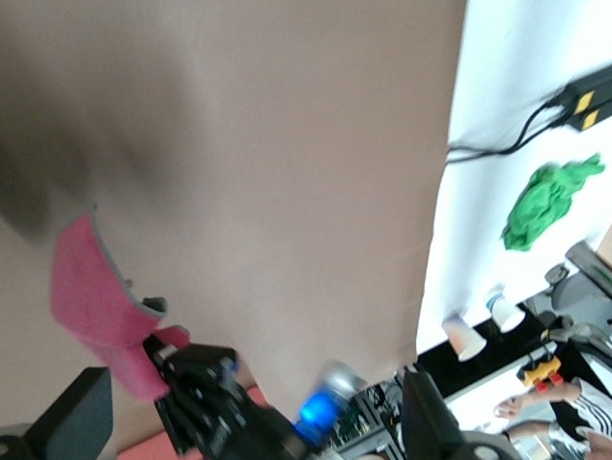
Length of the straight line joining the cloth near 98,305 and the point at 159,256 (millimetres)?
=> 233 millimetres.
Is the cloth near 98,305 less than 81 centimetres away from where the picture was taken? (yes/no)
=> Yes.
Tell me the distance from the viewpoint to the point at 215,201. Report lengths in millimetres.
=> 584 millimetres.
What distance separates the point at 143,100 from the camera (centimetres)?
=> 45.5 centimetres.
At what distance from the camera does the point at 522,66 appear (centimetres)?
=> 66.4 centimetres.
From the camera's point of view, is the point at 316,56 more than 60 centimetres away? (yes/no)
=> No.
